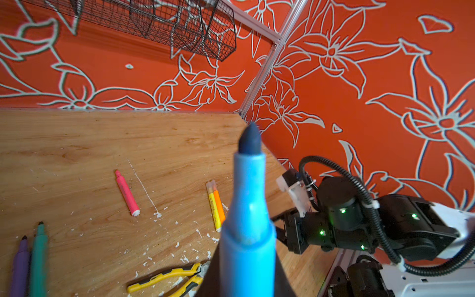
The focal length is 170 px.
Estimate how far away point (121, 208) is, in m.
0.36
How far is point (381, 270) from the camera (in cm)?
36.1
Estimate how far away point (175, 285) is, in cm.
31.3
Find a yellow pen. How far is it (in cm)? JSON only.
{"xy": [215, 212], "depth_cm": 43.9}
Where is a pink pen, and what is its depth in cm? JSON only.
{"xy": [134, 209], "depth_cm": 35.7}
